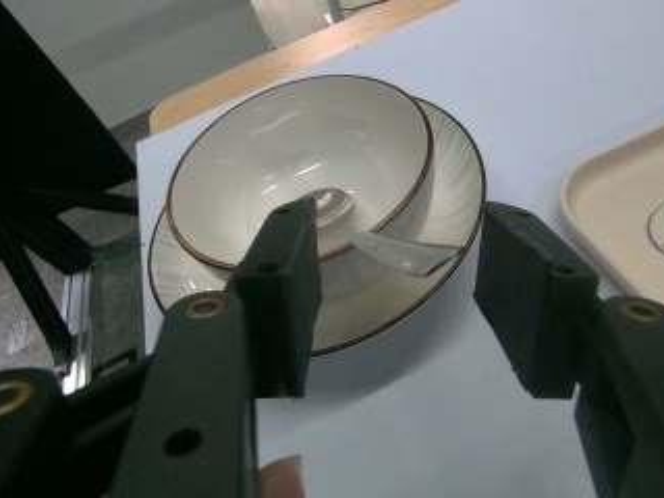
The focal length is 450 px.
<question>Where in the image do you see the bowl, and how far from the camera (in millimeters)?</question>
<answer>(x=301, y=164), 230 millimetres</answer>
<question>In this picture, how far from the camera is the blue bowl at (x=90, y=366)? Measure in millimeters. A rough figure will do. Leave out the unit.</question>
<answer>No blue bowl in this image</answer>
